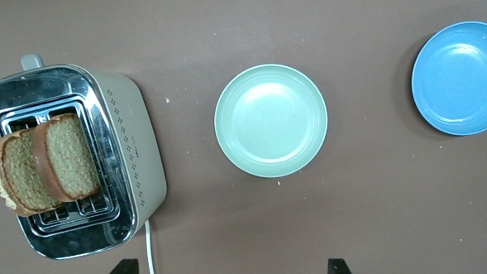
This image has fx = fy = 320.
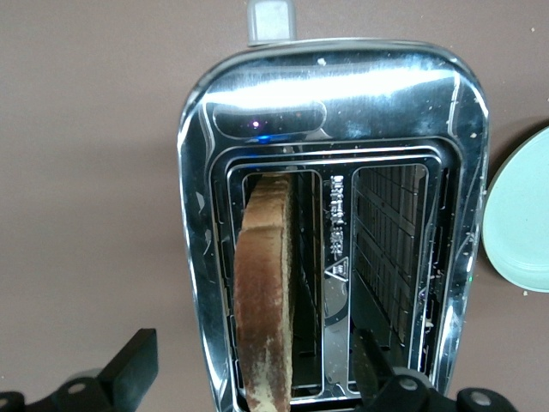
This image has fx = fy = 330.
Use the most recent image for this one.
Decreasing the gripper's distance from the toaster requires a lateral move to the right.
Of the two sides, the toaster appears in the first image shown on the left.
